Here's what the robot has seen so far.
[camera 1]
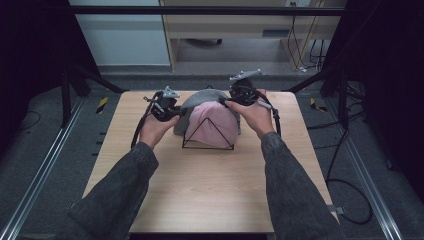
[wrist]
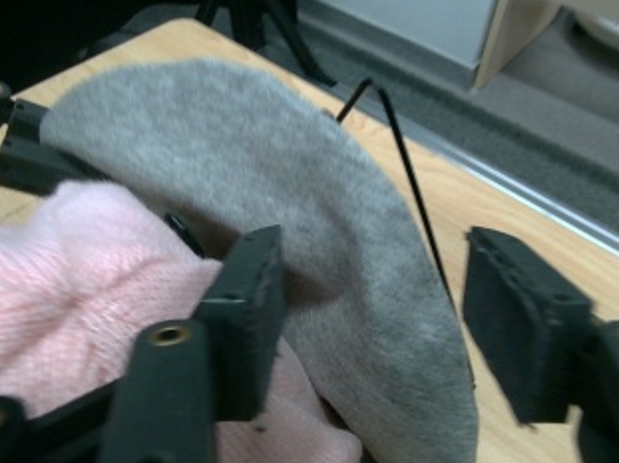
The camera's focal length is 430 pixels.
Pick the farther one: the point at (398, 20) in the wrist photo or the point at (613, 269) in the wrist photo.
point at (398, 20) in the wrist photo
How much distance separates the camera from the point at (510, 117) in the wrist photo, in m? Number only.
1.27
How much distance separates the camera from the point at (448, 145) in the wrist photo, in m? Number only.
1.21
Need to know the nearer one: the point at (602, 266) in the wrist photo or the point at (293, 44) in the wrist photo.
point at (602, 266) in the wrist photo
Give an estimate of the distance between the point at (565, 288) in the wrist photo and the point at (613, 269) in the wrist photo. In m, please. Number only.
0.30
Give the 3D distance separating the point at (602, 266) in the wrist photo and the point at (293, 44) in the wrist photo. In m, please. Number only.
1.28
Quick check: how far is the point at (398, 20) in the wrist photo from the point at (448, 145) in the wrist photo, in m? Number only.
0.49
